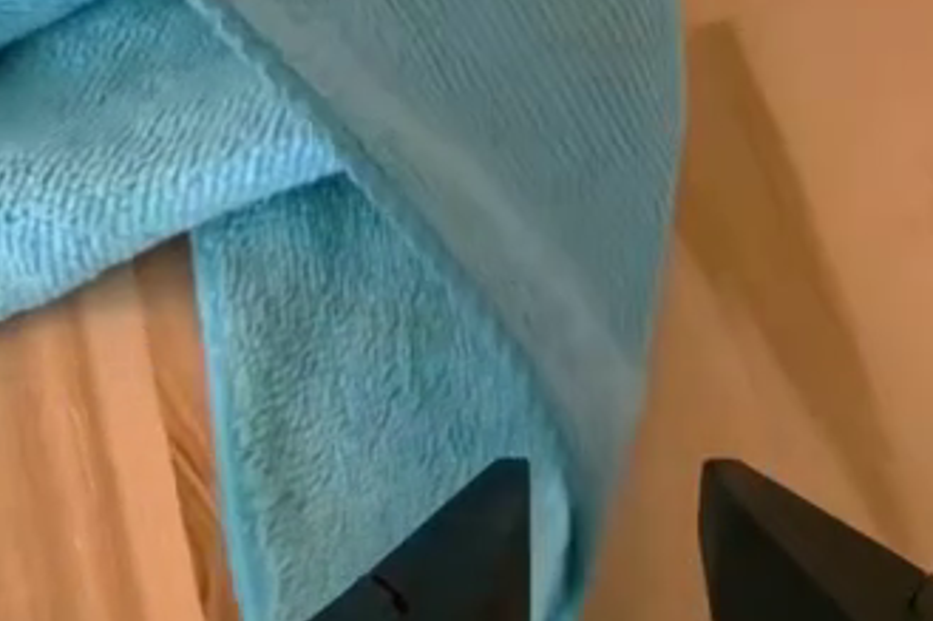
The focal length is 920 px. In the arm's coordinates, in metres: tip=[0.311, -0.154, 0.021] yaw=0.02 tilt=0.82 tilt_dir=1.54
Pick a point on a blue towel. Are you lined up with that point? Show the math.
Blue towel: at (24, 49)
Going straight down, the gripper lands at: (605, 564)
Offset right in the image ≈ -0.097 m
Offset up in the image ≈ 0.082 m
Image right, in the arm's axes = (cos(yaw), sin(yaw)) = (cos(0.02), sin(0.02)) = (1.000, 0.020)
Image up, in the arm's axes = (-sin(yaw), cos(yaw)) = (-0.020, 1.000)
Move = offset right × image right + offset up × image up = -0.097 × (1.000, 0.020) + 0.082 × (-0.020, 1.000) = (-0.099, 0.080) m
Target = tip + move = (0.311, -0.154) + (-0.099, 0.080) = (0.212, -0.074) m
Length of the move = √((-0.099)² + 0.080²) = 0.127 m
Lined up (within 0.02 m)? 0.127 ≥ 0.02, so no
